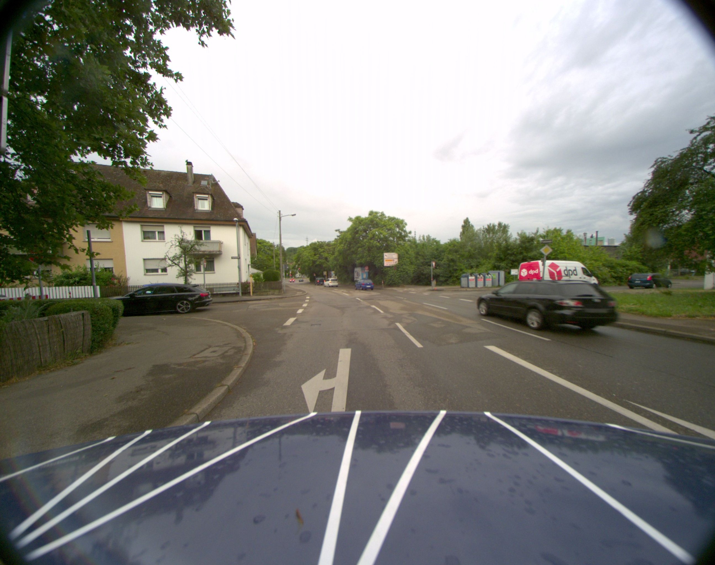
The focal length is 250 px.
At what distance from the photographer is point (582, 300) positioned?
6387 mm

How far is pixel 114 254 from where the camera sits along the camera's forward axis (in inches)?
813

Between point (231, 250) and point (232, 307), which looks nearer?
point (232, 307)

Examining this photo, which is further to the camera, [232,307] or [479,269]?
[479,269]

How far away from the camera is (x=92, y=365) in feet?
16.1

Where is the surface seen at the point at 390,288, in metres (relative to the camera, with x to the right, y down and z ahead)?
(4.08, 0.38, 32.42)

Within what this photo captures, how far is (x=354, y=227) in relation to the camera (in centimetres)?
3482

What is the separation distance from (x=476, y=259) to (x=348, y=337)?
3536 centimetres

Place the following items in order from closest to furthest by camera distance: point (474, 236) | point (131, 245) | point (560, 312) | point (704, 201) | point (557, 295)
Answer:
point (560, 312)
point (557, 295)
point (704, 201)
point (131, 245)
point (474, 236)

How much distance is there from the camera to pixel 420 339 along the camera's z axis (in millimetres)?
6924

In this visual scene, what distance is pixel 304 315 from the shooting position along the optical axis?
11572mm

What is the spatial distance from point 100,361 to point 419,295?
2026 cm

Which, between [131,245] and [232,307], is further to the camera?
[131,245]

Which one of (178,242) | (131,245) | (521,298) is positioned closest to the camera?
(521,298)

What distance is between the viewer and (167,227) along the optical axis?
21725mm

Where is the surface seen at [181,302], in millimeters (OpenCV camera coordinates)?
(-8651, 849, 12273)

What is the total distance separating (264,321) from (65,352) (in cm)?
591

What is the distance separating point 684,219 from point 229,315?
20.2m

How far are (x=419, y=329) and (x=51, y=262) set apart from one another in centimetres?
924

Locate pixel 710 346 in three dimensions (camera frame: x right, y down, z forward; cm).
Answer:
(796, 139, 568)

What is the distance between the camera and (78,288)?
1709cm

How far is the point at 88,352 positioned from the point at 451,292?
24.7 m

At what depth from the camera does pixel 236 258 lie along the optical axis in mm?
19750
